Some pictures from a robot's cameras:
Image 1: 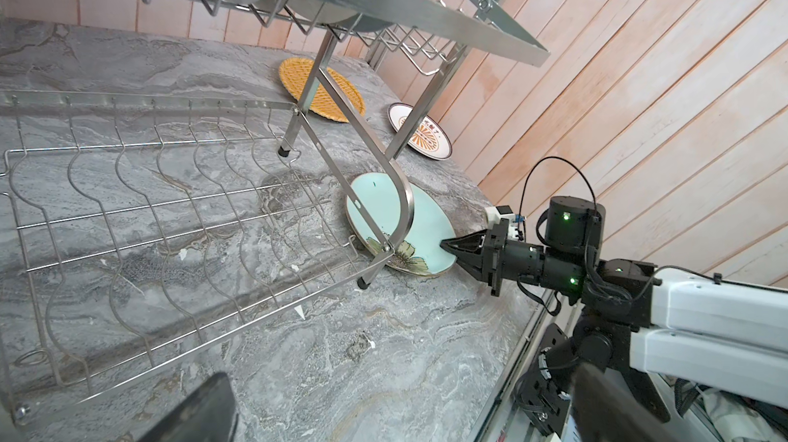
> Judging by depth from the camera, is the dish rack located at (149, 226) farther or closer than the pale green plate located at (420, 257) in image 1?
closer
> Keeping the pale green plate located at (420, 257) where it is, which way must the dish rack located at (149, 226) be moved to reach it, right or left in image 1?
right
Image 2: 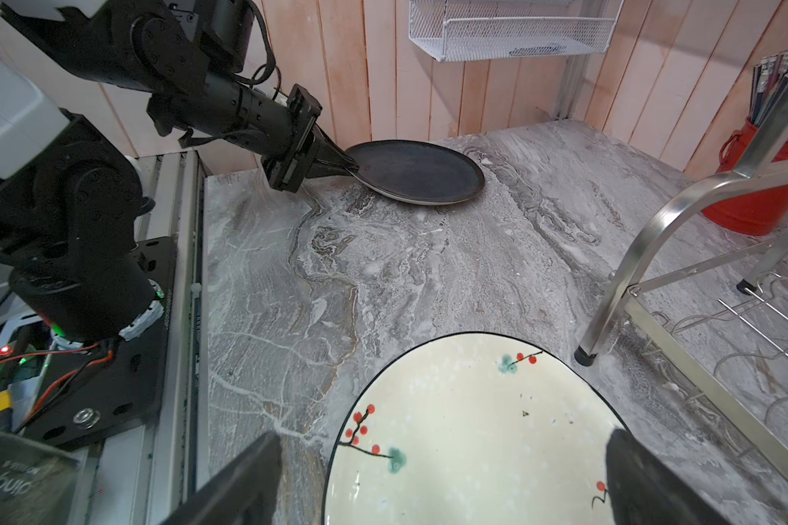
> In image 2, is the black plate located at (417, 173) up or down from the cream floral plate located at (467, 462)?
up
